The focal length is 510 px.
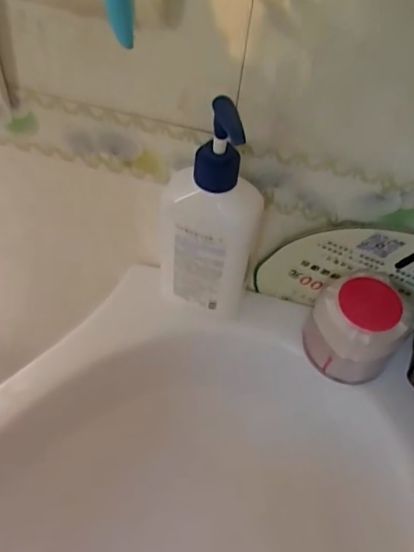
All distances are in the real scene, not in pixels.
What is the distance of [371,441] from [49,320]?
38.6 cm

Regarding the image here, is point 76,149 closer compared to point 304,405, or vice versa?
point 76,149

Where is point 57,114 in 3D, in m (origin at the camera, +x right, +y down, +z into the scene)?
(-0.110, -0.118, 0.371)

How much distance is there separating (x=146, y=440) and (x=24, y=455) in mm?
103

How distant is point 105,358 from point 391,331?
23.6 centimetres

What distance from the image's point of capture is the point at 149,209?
44.8 cm

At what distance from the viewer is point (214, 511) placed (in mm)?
469

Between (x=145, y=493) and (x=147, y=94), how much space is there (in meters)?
0.338

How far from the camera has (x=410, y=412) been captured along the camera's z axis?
0.446 metres

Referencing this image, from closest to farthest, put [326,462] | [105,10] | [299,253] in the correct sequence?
[105,10] → [299,253] → [326,462]

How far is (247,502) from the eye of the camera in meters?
0.471

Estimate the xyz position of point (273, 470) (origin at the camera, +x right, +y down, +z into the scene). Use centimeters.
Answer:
(6.1, 17.9, 47.0)

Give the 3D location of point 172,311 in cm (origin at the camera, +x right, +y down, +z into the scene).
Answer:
(-3.1, 3.2, 45.6)

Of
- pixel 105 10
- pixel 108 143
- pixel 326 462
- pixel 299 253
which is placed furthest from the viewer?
pixel 326 462

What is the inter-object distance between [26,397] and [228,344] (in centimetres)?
17.6

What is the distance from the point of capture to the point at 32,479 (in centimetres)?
42.1

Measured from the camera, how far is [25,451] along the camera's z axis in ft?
1.359

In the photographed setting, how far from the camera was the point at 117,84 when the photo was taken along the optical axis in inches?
13.55

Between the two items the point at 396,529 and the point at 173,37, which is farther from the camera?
the point at 396,529

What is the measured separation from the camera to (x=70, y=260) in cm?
53.3

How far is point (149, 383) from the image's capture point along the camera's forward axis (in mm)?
451

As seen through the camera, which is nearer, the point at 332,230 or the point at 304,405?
the point at 332,230

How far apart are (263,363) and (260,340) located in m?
0.022
